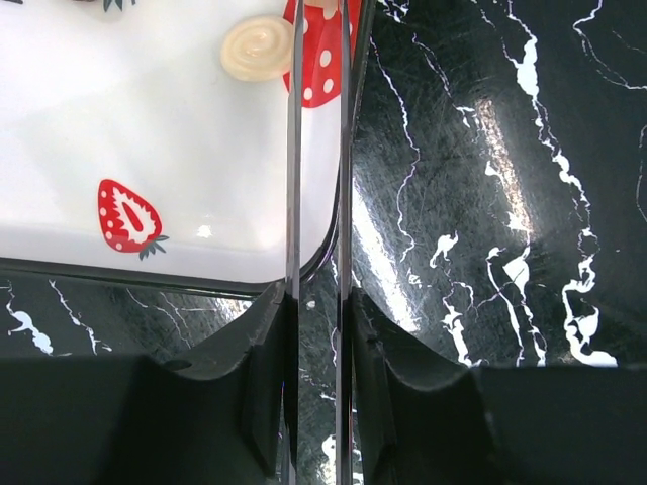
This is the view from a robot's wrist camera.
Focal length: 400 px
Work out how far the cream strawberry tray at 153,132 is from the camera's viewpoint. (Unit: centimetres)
About 19.3 cm

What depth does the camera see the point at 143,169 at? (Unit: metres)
About 0.196 m

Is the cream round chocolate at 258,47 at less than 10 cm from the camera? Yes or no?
No

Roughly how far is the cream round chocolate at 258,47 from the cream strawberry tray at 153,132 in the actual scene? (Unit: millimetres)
About 66 mm

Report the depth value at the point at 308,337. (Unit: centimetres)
About 23.0 cm

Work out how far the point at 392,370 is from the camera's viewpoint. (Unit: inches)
About 2.7 in

